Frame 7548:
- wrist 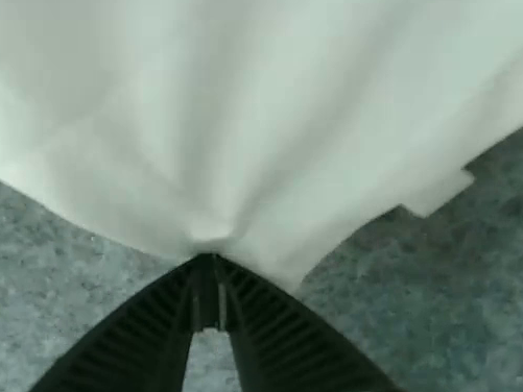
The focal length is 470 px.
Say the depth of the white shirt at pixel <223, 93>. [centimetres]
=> 12.9
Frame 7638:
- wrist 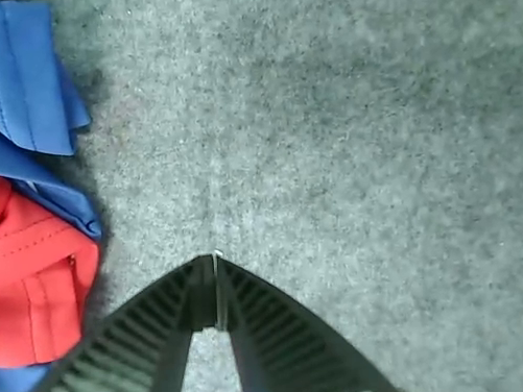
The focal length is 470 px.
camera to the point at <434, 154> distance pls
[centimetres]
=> 17.8
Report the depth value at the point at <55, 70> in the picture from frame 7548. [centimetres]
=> 12.3
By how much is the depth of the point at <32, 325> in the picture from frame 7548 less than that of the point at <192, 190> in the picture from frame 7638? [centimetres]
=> 4.6
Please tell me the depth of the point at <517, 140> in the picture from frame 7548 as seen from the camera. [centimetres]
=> 12.6
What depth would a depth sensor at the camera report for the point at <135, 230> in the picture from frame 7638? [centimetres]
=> 18.8
